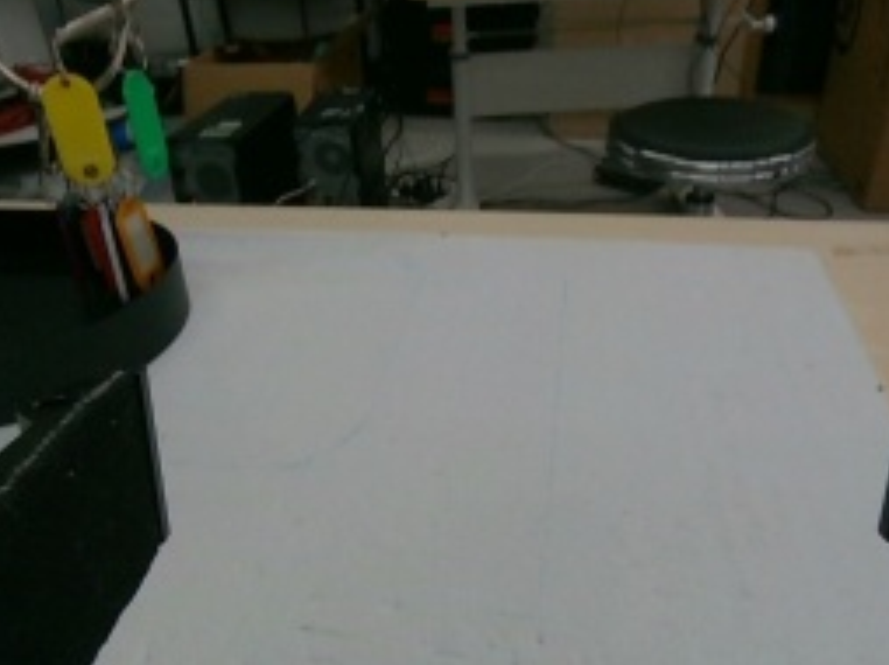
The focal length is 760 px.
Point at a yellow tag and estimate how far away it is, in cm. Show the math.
Pixel: (71, 103)
Edges: (62, 73), (94, 184)
Size in the image = sqrt((94 - 62)^2 + (184 - 73)^2) = 116 px
Physical size: about 4.8 cm
Depth = focal length * physical size / size in the image = 760 * 4.8 / 116 = 31.4 cm
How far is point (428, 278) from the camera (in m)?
0.391
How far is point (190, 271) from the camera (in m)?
0.414
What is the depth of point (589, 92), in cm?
213.6
